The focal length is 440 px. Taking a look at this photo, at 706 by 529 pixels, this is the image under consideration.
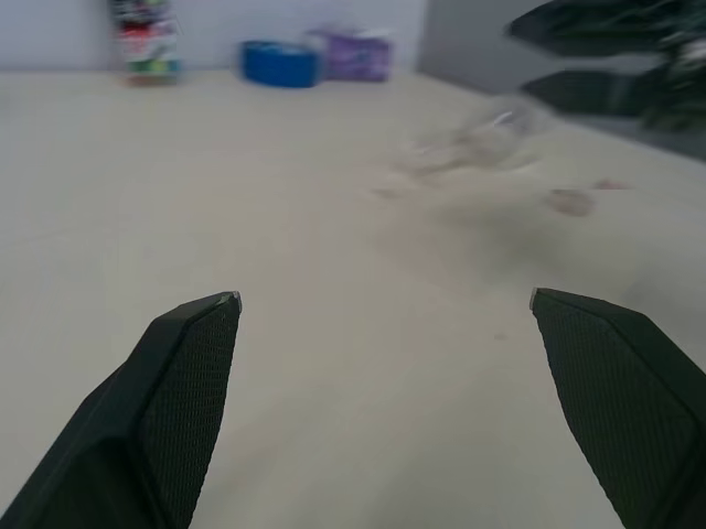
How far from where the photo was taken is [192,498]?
2.82 inches

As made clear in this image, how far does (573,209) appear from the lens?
1.319 ft

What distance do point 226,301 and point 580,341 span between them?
0.07m

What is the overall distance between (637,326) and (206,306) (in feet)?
0.26

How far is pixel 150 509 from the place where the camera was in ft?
0.20

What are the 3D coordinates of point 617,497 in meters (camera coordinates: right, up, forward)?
(0.044, -0.039, 0.071)

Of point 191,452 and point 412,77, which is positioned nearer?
point 191,452

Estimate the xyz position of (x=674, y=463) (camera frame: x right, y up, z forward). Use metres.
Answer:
(0.045, -0.028, 0.060)

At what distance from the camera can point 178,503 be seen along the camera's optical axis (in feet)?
0.22

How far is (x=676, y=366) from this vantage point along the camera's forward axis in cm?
6.5

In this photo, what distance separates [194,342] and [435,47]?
97.4 centimetres

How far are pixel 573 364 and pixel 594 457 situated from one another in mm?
17

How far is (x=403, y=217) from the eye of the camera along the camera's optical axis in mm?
343

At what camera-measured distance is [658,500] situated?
0.06m

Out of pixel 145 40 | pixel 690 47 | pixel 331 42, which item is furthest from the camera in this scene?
pixel 331 42

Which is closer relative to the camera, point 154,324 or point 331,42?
point 154,324

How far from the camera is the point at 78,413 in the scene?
0.201 ft
